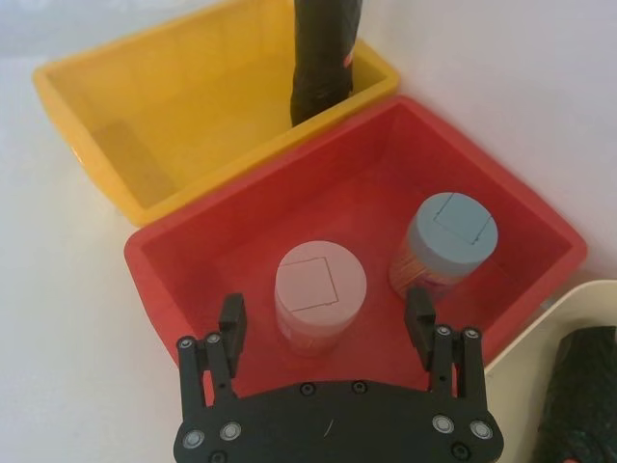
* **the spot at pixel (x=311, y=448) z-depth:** 3.8 inches
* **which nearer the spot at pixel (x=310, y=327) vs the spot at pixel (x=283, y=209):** the spot at pixel (x=310, y=327)
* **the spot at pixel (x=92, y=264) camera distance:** 11.4 inches
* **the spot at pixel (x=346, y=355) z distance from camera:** 10.4 inches
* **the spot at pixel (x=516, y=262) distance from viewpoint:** 11.1 inches
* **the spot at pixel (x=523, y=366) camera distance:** 10.4 inches
